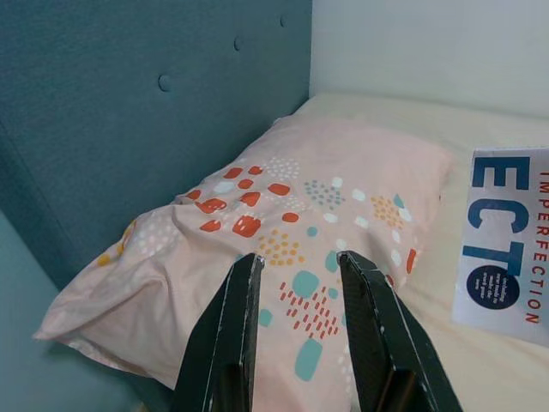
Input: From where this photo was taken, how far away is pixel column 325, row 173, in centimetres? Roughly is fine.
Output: Pixel column 325, row 173 appears at a camera distance of 54 cm.
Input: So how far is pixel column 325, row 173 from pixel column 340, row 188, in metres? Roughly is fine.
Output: Taking depth into account, pixel column 325, row 173 and pixel column 340, row 188 are 0.04 m apart.
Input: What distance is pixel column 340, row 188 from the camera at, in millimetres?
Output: In camera coordinates, pixel column 340, row 188 has a depth of 517 mm.
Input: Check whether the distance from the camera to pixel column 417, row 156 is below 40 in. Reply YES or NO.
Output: YES
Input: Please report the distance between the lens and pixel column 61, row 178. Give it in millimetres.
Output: Pixel column 61, row 178 is at a depth of 377 mm.
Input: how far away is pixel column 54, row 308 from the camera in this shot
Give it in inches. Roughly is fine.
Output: The z-distance from the camera to pixel column 54, row 308 is 16 in.
